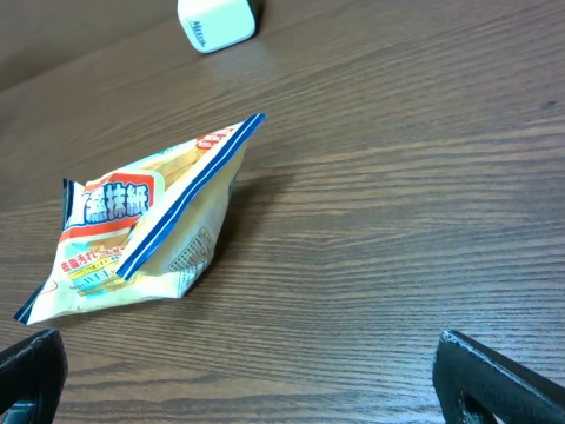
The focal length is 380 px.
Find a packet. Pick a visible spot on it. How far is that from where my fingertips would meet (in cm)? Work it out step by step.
Where the fingertips would meet: pixel (246, 350), depth ≈ 9.5 cm
Packet: pixel (145, 213), depth ≈ 24.5 cm
Forward = object depth - fingertip depth = 24.5 - 9.5 = 15.0 cm
Right of the fingertips ≈ -6.5 cm
Down from the fingertips ≈ -3.3 cm
Straight-line distance = √(forward² + right² + down²) = √(15.0² + (-6.5)² + (-3.3)²) = 16.7 cm
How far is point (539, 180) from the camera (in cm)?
20.8
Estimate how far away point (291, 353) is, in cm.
21.5
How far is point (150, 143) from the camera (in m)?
0.425
